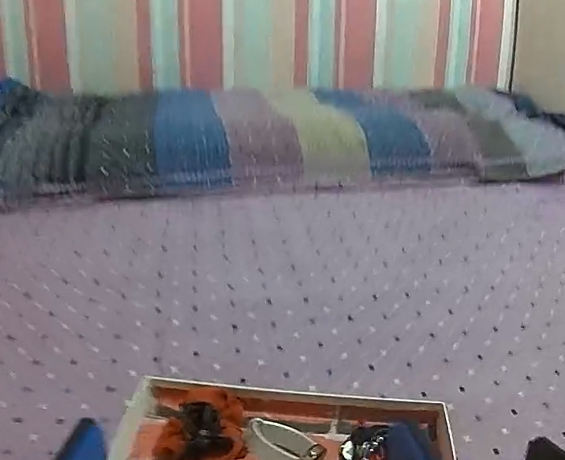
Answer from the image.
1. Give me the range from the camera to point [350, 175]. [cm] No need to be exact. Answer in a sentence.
The depth of point [350, 175] is 112 centimeters.
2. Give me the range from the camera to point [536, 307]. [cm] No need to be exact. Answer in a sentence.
The depth of point [536, 307] is 70 centimeters.
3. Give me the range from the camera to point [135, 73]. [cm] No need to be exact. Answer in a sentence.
The depth of point [135, 73] is 157 centimeters.
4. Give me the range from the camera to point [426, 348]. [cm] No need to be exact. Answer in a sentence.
The depth of point [426, 348] is 61 centimeters.
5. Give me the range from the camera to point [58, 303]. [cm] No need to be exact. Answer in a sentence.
The depth of point [58, 303] is 68 centimeters.
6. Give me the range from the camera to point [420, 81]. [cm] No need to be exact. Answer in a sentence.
The depth of point [420, 81] is 172 centimeters.
